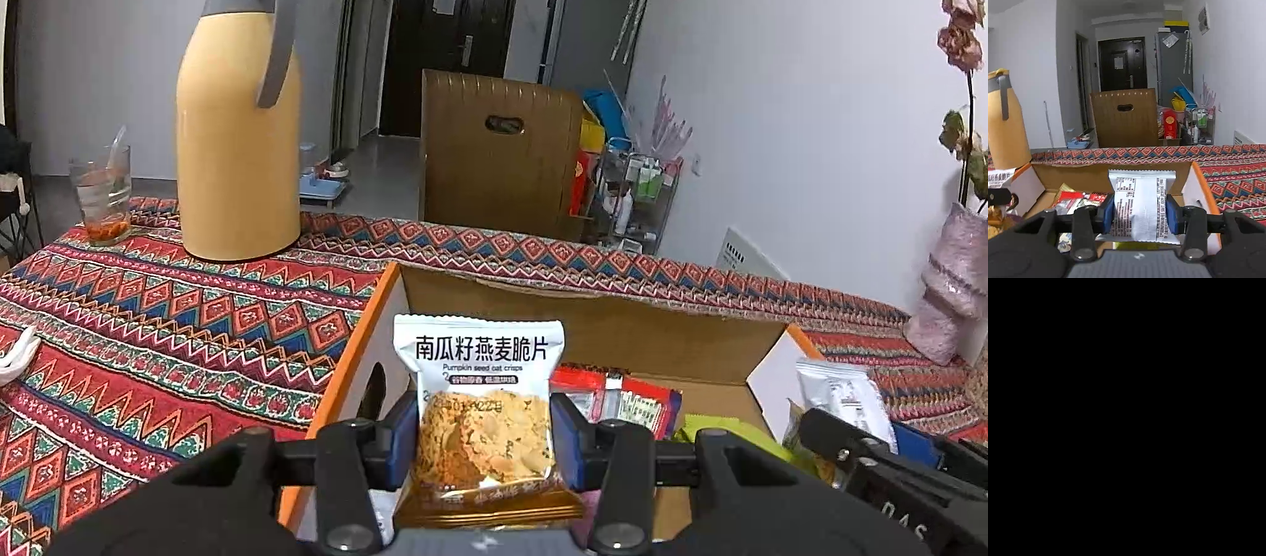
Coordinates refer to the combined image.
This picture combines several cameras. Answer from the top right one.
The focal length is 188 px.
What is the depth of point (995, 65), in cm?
220.3
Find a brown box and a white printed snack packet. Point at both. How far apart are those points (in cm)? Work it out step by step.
Brown box: pixel (1124, 116), depth ≈ 108.2 cm
White printed snack packet: pixel (1142, 207), depth ≈ 12.8 cm
Gap in the image plane ≈ 27.4 cm
Depth gap = 108.2 − 12.8 = 95.4 cm
Distance = √(gap in the image plane² + depth gap²) = √(27.4² + 95.4²) = 99.3 cm
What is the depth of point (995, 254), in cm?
4.4
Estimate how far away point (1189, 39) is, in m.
2.46
